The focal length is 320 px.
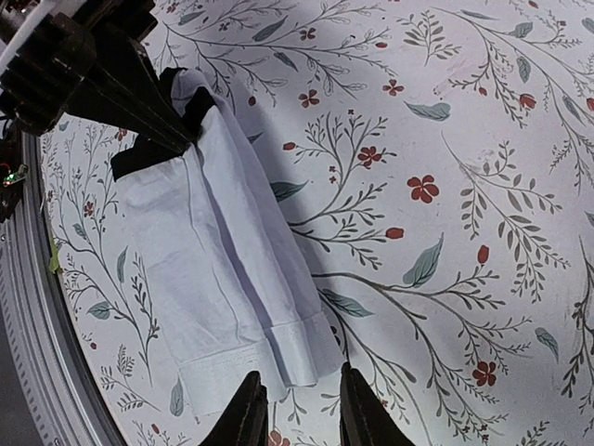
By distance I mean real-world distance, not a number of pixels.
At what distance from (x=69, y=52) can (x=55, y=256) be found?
11.40 inches

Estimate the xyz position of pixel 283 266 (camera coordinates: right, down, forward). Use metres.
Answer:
(-0.008, 0.023, 0.157)

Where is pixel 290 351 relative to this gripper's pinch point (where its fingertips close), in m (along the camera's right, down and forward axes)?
(-0.005, 0.008, 0.046)

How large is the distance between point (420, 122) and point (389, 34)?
2.98 inches

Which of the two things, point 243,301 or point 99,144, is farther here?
point 99,144

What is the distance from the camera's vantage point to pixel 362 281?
0.161 meters

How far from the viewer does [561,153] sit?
13.8 cm

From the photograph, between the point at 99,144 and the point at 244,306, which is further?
the point at 99,144

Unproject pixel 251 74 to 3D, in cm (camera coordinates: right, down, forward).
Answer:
(-3.5, -10.8, 21.7)

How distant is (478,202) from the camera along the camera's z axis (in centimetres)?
15.1

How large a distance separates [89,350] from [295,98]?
258mm

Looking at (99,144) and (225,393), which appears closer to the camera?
(225,393)

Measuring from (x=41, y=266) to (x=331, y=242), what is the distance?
1.041ft

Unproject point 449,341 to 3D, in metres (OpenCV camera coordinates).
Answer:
(0.076, 0.061, 0.140)

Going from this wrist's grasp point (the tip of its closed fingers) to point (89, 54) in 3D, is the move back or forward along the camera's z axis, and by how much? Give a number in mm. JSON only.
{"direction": "back", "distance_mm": 23}

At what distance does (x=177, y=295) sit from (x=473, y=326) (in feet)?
0.522

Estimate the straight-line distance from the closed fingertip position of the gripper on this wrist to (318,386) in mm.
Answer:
73

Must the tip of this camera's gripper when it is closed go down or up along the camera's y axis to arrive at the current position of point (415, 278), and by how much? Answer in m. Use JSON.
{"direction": "up", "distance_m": 0.023}

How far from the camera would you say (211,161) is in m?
0.176

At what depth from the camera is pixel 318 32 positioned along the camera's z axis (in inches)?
8.19

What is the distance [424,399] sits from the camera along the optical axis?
137 millimetres

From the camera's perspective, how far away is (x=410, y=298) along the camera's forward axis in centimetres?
15.2

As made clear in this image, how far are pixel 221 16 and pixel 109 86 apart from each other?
0.168m

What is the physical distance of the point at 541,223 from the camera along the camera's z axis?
0.447 feet

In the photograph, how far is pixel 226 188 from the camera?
0.168 meters
